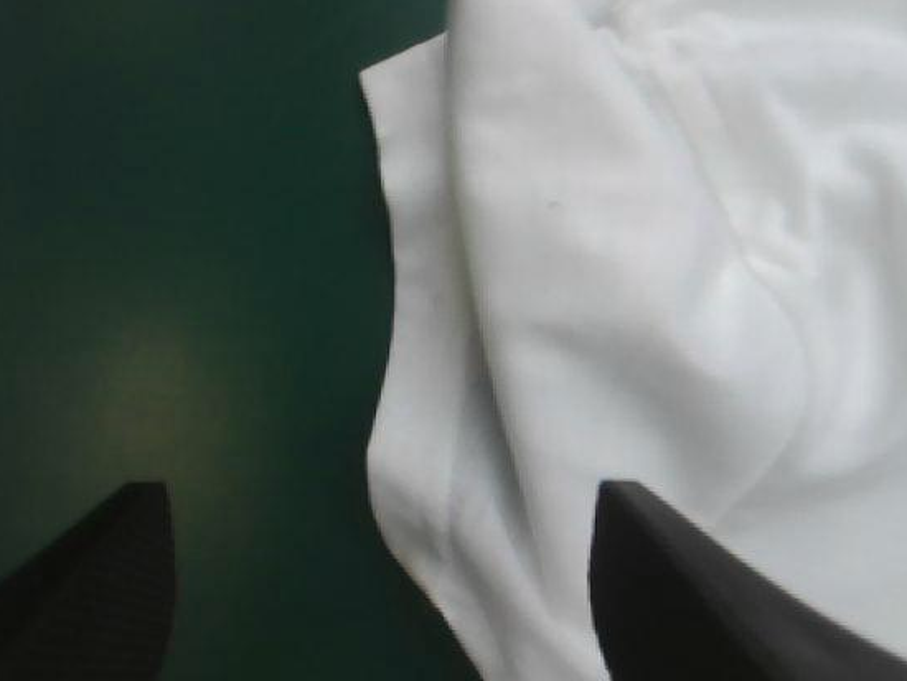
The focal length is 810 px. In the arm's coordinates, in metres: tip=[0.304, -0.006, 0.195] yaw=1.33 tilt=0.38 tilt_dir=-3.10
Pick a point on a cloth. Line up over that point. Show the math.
Cloth: at (700, 99)
Where the gripper would land: (426, 436)
Error right in the picture: about 0.076 m
Error up in the picture: about 0.091 m
Picture right, in the arm's axes = (cos(yaw), sin(yaw)) = (cos(1.33), sin(1.33)) = (0.238, 0.971)
Picture up, in the arm's axes = (-sin(yaw), cos(yaw)) = (-0.971, 0.238)
Move = error right * picture right + error up * picture up = 0.076 * (0.238, 0.971) + 0.091 * (-0.971, 0.238) = (-0.070, 0.095) m
New position = tip + move = (0.304, -0.006) + (-0.070, 0.095) = (0.234, 0.089) m
Length of the move = sqrt((-0.070)^2 + 0.095^2) = 0.118 m
Lined up already (within 0.02 m)? 0.118 >= 0.02, so no
